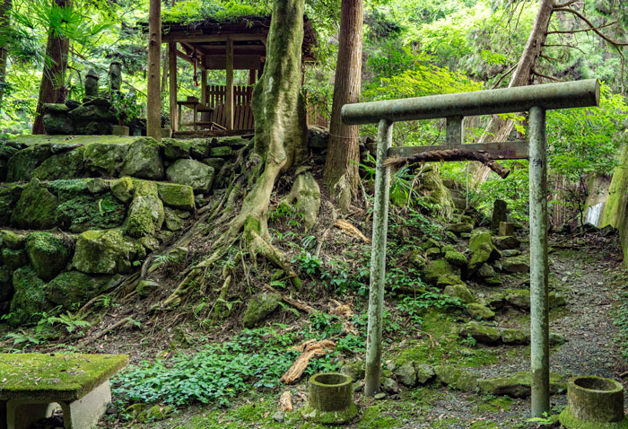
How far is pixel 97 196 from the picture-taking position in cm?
754

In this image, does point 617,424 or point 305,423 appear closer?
point 617,424

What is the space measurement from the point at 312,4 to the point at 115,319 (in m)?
8.12

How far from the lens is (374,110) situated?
3.91 metres

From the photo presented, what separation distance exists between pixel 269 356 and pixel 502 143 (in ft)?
10.3

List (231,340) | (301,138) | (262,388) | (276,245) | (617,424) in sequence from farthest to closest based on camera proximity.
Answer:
(301,138), (276,245), (231,340), (262,388), (617,424)

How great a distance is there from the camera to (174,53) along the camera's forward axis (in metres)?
11.5

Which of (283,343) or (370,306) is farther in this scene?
(283,343)

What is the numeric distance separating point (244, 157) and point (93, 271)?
10.9 feet

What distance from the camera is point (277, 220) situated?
23.1 ft

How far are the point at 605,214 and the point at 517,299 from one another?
593cm

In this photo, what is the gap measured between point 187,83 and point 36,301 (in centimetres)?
1585

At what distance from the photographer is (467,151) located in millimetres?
3508

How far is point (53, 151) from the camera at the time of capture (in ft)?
28.0

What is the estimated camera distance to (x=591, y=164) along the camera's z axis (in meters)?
7.55

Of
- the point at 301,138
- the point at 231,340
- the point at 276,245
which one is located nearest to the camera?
the point at 231,340

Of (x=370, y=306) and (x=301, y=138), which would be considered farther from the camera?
(x=301, y=138)

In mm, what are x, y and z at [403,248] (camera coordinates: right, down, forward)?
(1355, 511, 6617)

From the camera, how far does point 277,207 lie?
7086mm

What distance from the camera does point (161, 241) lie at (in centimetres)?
720

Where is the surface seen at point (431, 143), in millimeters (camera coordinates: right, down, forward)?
(2766, -1685, 10297)

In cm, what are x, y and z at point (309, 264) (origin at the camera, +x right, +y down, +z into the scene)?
(-7, 69, 607)

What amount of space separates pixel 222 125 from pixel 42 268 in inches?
258
